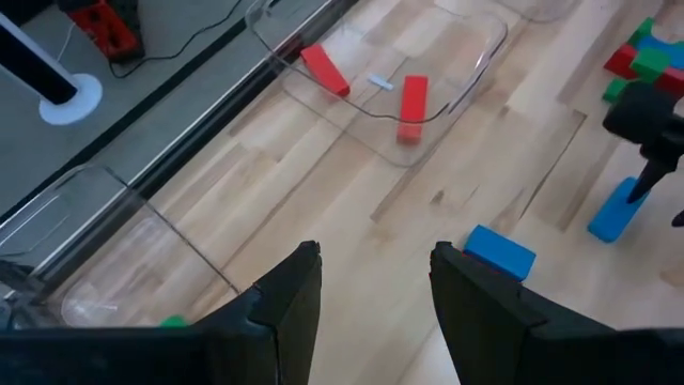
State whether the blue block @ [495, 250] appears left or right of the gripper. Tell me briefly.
Measured against the claw, the blue block @ [495, 250] lies right.
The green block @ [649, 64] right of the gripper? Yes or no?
yes
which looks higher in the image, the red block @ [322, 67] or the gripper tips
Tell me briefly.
The red block @ [322, 67] is higher in the image.
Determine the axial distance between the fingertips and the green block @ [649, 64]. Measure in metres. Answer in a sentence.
Measured along the approach axis, the fingertips are short of the green block @ [649, 64] by 0.300 m.
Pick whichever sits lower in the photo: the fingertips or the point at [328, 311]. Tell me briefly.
The point at [328, 311] is lower in the photo.
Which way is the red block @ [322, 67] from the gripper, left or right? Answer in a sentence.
With the gripper as reference, the red block @ [322, 67] sits to the left.
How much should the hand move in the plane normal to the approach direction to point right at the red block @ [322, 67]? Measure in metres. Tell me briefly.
Go 0.042 m left and 0.058 m up.
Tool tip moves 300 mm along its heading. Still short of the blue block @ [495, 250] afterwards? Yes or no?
no
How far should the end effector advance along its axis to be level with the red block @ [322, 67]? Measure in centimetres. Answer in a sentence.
Along the tool axis, the red block @ [322, 67] sits beyond the tool tip by 38.9 cm.
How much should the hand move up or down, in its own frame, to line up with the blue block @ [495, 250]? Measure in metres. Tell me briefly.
Shift 0.108 m down.
